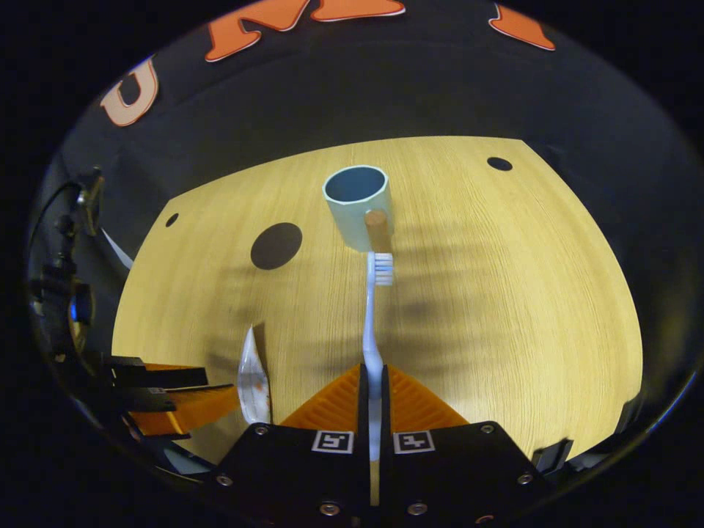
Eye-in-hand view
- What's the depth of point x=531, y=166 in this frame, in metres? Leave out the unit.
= 0.347
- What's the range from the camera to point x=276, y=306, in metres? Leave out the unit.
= 0.274
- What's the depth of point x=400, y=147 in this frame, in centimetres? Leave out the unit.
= 44.7
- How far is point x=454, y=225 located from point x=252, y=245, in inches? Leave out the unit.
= 11.8
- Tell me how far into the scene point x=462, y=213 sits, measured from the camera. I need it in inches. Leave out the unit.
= 12.0
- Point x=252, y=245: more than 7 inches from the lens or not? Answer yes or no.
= Yes.
